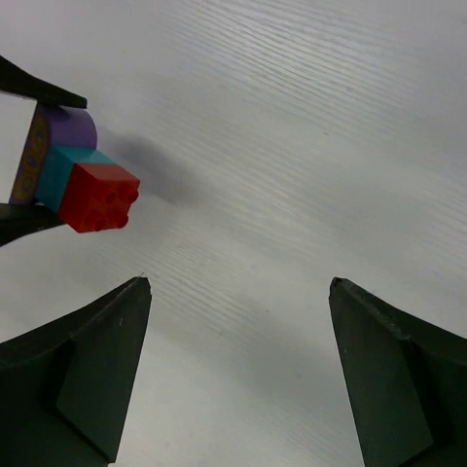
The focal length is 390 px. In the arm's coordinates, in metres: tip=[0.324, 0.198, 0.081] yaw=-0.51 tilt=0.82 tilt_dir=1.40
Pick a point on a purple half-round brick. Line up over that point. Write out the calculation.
Purple half-round brick: pixel (56, 125)
Where the gripper would land: (286, 255)
Gap right in the image ≈ -0.107 m
Gap up in the image ≈ 0.072 m
Image right, in the arm's axes = (cos(yaw), sin(yaw)) = (cos(-0.51), sin(-0.51)) = (0.873, -0.488)
Image up, in the arm's axes = (-sin(yaw), cos(yaw)) = (0.488, 0.873)
Move = gap right × image right + gap up × image up = -0.107 × (0.873, -0.488) + 0.072 × (0.488, 0.873) = (-0.058, 0.115) m
Target = tip + move = (0.324, 0.198) + (-0.058, 0.115) = (0.266, 0.313) m
Distance to move = √((-0.058)² + 0.115²) = 0.129 m
Lined up to begin with (within 0.02 m)? 0.129 ≥ 0.02, so no
